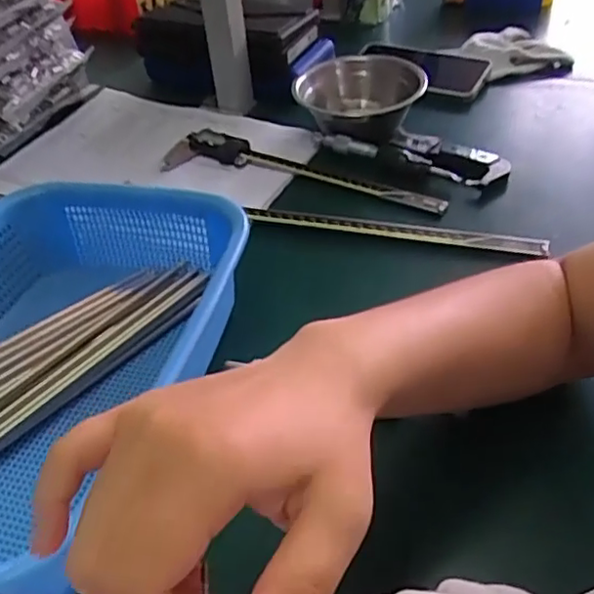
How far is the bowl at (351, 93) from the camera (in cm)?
64.8
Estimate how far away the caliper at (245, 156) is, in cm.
59.0
